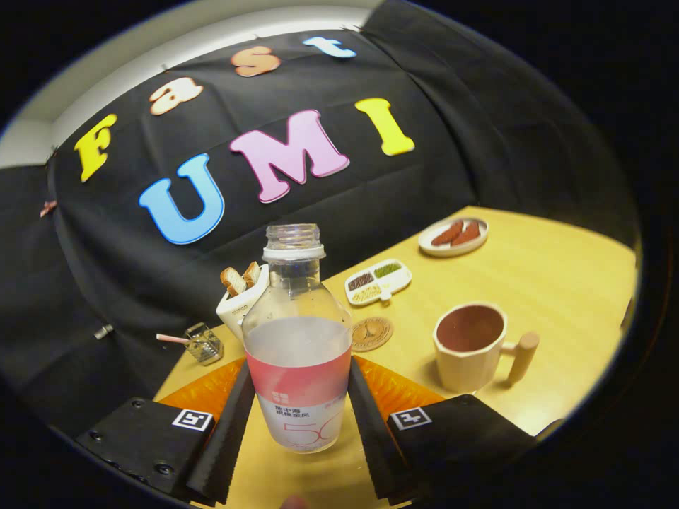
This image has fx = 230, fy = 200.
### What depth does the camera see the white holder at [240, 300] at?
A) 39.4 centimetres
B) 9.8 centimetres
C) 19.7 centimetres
A

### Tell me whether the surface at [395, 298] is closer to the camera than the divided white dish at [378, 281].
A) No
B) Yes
B

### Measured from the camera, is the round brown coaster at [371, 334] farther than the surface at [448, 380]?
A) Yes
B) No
A

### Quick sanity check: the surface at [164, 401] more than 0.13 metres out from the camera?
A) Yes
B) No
B

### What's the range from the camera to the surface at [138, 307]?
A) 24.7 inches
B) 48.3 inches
A

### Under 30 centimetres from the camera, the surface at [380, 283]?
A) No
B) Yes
A

